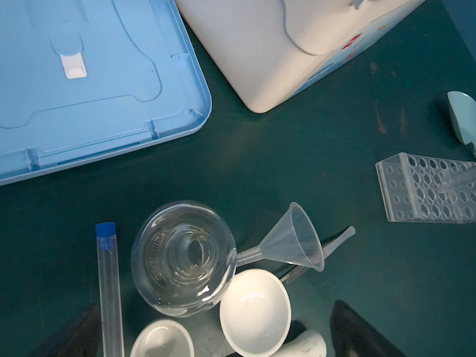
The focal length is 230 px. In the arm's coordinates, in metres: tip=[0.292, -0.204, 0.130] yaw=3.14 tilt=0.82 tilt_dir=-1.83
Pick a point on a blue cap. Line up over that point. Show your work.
Blue cap: pixel (105, 229)
Spot straight below the gripper: (186, 288)
Gap right in the picture ≈ -0.061 m
Gap up in the picture ≈ 0.039 m
Picture right, in the arm's axes = (cos(yaw), sin(yaw)) = (cos(3.14), sin(3.14)) = (-1.000, 0.002)
Picture up, in the arm's axes = (-sin(yaw), cos(yaw)) = (-0.002, -1.000)
Move = gap right * picture right + gap up * picture up = -0.061 * (-1.000, 0.002) + 0.039 * (-0.002, -1.000) = (0.061, -0.039) m
Goal = tip + move = (0.292, -0.204) + (0.061, -0.039) = (0.353, -0.243) m
Distance to move = sqrt(0.061^2 + (-0.039)^2) = 0.072 m
Lined up before the move (within 0.02 m)? 0.072 >= 0.02, so no
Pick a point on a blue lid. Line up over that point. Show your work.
Blue lid: pixel (48, 75)
Spot straight below the gripper: (186, 288)
Gap right in the picture ≈ -0.126 m
Gap up in the picture ≈ 0.170 m
Picture right, in the arm's axes = (cos(yaw), sin(yaw)) = (cos(3.14), sin(3.14)) = (-1.000, 0.002)
Picture up, in the arm's axes = (-sin(yaw), cos(yaw)) = (-0.002, -1.000)
Move = gap right * picture right + gap up * picture up = -0.126 * (-1.000, 0.002) + 0.170 * (-0.002, -1.000) = (0.126, -0.170) m
Goal = tip + move = (0.292, -0.204) + (0.126, -0.170) = (0.418, -0.374) m
Distance to move = sqrt(0.126^2 + (-0.170)^2) = 0.212 m
Lined up before the move (within 0.02 m)? 0.212 >= 0.02, so no
